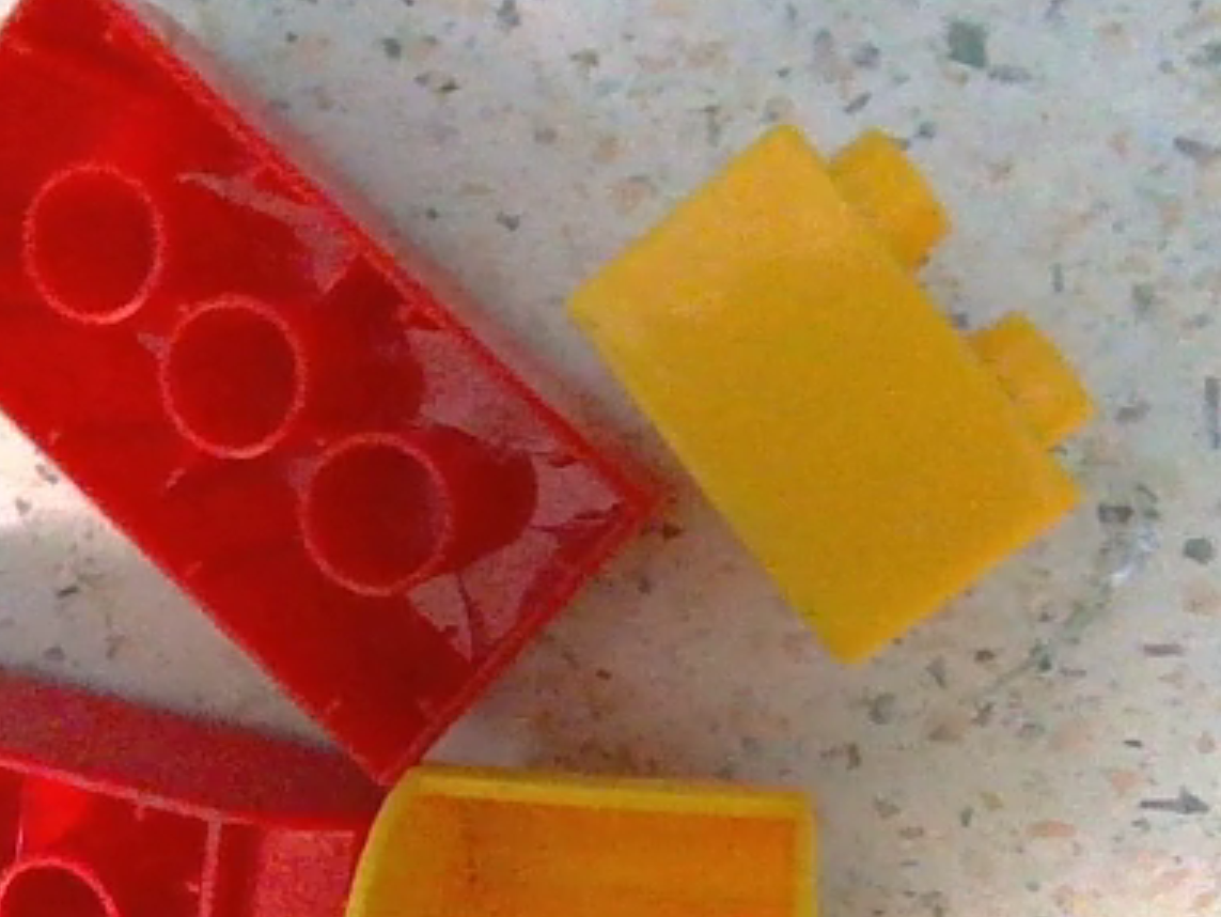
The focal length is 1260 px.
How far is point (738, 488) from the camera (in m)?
0.08
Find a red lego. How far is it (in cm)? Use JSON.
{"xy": [209, 344], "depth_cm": 10.2}
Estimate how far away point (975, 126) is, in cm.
10.7
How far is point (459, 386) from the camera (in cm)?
11.6
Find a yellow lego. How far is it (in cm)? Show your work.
Location: (863, 440)
Endpoints: (700, 189), (992, 564)
Size in pixels = sqrt((992 - 700)^2 + (564 - 189)^2) = 475 px
Physical size: about 3.1 cm
Distance = focal length * physical size / size in pixels = 1260 * 3.1 / 475 = 8.2 cm
